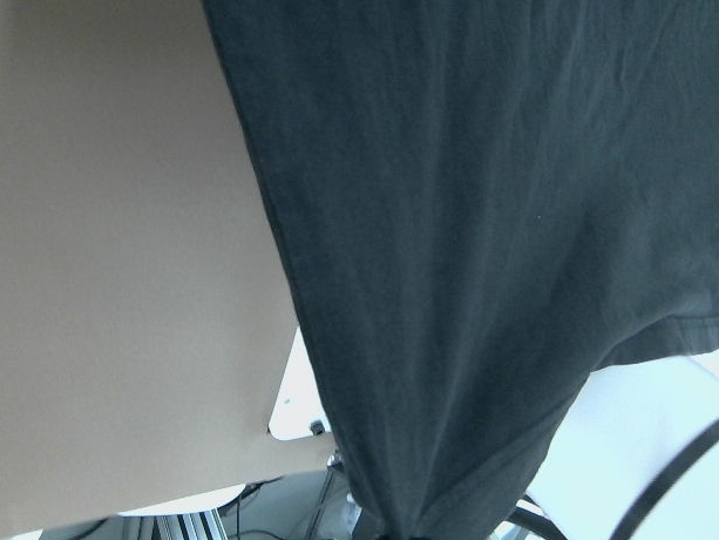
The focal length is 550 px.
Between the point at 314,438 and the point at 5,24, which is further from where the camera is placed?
the point at 314,438

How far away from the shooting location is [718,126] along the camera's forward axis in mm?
374

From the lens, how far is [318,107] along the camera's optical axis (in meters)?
0.218

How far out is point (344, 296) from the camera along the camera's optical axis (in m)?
0.191

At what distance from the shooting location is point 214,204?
0.309 meters

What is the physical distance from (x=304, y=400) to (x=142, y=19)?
0.284 metres

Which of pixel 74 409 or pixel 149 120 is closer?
pixel 149 120

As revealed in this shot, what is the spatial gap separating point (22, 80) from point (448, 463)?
23.6 cm

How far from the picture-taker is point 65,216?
275 mm

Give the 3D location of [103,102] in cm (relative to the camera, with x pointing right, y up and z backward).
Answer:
(-12.0, 7.8, -25.7)

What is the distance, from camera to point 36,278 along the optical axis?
0.284 m

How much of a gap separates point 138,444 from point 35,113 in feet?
0.744

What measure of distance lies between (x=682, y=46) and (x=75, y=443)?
0.465 meters

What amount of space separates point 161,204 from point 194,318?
8.1 centimetres

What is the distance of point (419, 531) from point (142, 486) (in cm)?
30.5

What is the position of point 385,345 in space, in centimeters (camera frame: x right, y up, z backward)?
(0.9, -2.7, -19.1)

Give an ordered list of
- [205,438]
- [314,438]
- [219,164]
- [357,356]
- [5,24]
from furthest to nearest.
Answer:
[314,438] > [205,438] > [219,164] > [5,24] > [357,356]

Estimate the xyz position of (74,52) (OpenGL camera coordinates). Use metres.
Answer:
(-0.125, 0.096, -0.241)

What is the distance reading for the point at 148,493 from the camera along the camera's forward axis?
15.71 inches

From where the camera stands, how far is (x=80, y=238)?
0.284 m

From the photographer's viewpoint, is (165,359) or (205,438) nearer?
(165,359)

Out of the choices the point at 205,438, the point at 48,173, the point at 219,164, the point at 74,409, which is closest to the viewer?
the point at 48,173

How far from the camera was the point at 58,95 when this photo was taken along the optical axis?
0.246 meters
